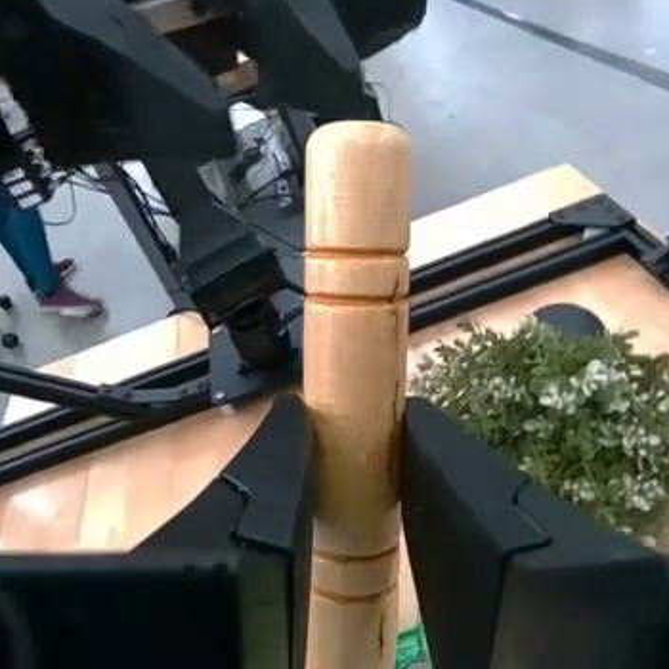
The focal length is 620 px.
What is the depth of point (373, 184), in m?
0.095
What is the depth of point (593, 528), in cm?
6.4
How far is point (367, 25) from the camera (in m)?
0.159
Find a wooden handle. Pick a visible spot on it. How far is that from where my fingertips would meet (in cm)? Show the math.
Where the fingertips would meet: at (361, 428), depth ≈ 10.9 cm
Wooden handle: at (356, 194), depth ≈ 9.6 cm
Ahead = object depth - fingertip depth = 9.6 - 10.9 = -1.3 cm
Right of the fingertips ≈ -0.2 cm
Down from the fingertips ≈ -3.8 cm
Total distance = √(ahead² + right² + down²) = √((-1.3)² + (-0.2)² + (-3.8)²) = 4.0 cm
